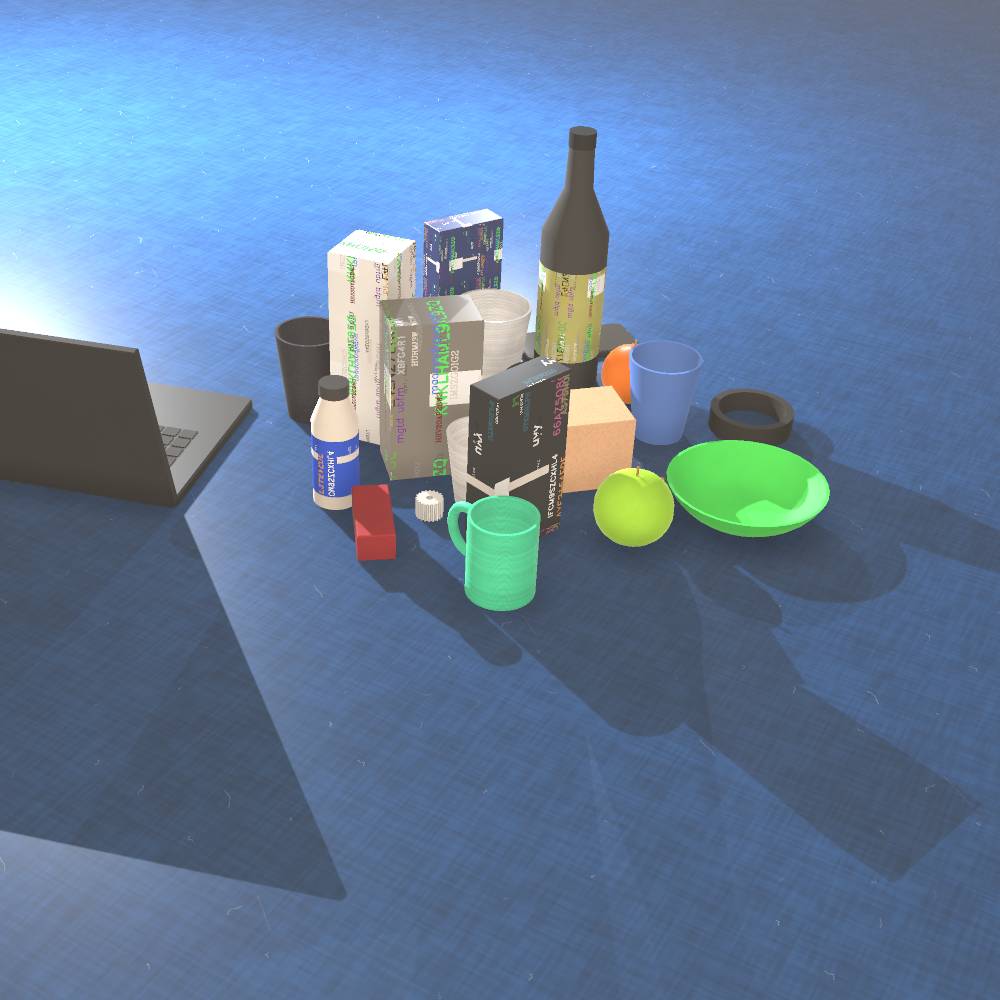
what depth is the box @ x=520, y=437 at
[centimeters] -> 133
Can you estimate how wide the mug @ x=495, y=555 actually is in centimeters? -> 7
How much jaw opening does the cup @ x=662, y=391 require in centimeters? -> 7
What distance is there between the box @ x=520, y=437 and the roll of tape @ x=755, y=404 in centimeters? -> 43
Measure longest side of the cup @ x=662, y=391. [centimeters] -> 12
